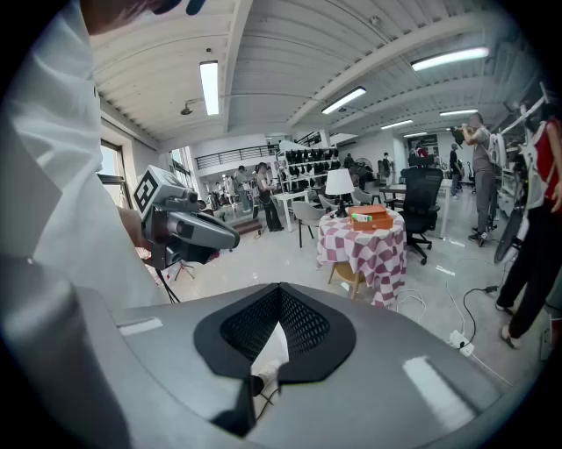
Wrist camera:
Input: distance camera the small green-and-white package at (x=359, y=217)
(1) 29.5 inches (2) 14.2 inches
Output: 1
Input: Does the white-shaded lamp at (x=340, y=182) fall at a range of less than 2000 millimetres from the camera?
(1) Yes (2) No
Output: 1
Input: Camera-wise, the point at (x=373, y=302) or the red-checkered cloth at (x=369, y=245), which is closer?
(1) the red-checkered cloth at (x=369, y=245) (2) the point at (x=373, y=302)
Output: 1
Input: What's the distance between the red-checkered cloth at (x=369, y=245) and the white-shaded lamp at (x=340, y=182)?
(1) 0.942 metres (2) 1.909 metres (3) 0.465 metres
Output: 3
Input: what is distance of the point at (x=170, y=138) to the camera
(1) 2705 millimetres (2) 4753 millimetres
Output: 1
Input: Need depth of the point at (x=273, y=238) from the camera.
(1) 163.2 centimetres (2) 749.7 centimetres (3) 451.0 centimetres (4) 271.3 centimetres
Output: 4
